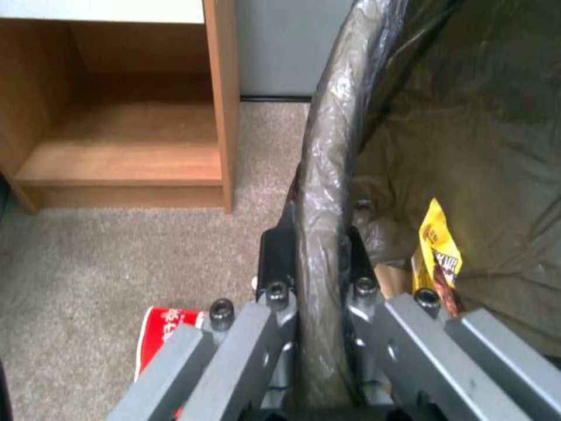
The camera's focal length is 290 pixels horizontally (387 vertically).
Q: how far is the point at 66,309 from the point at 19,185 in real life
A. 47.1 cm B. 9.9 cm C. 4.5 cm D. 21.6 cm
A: D. 21.6 cm
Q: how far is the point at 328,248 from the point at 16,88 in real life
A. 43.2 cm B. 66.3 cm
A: B. 66.3 cm
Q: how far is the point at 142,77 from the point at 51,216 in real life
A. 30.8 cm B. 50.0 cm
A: A. 30.8 cm
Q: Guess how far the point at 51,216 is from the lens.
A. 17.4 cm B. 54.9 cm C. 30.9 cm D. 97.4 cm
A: B. 54.9 cm
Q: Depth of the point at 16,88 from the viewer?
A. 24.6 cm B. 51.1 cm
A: B. 51.1 cm
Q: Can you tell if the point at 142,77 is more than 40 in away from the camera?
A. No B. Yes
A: A. No
